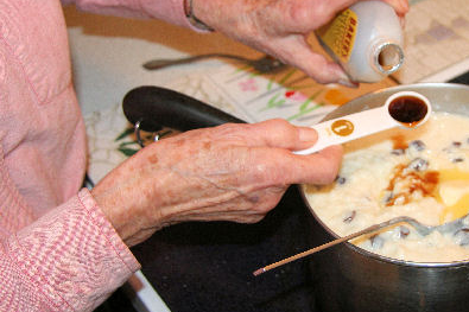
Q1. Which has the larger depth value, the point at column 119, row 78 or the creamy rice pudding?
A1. The point at column 119, row 78 is the farther one.

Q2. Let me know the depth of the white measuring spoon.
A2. Estimated at 68.9 cm.

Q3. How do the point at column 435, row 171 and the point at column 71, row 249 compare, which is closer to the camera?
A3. Closer: the point at column 71, row 249

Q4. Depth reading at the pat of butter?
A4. It's about 72.0 cm away.

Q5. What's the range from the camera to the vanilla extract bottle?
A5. The depth is 70.1 cm.

